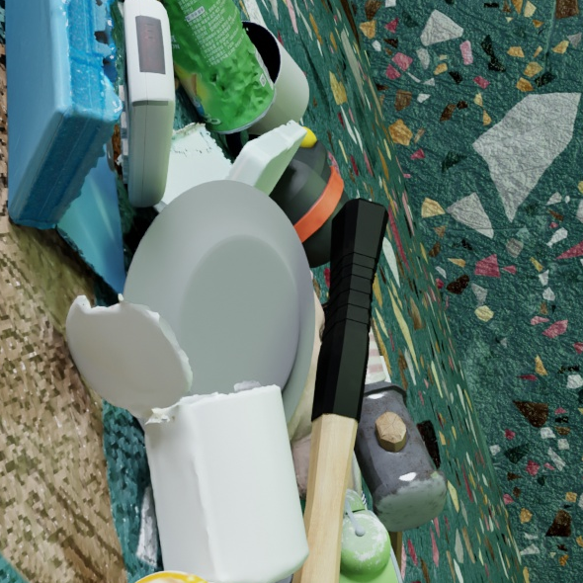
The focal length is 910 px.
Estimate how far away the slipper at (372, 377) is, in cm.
83.7
